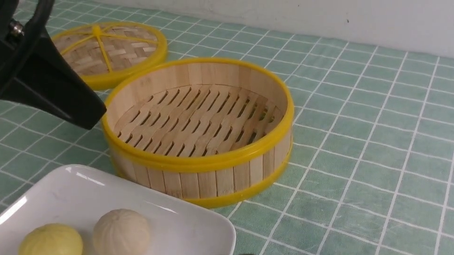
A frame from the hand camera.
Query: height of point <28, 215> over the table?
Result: It's 2 cm up.
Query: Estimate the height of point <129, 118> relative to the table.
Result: Its height is 4 cm.
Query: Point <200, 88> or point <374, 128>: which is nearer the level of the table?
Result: Point <374, 128> is lower.
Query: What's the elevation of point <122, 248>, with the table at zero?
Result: It's 4 cm up.
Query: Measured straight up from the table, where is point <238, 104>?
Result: It's 3 cm up.
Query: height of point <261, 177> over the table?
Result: It's 2 cm up.
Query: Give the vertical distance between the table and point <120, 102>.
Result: Its height is 7 cm.
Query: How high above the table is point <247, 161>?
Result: Its height is 5 cm.
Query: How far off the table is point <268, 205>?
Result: Its height is 0 cm.
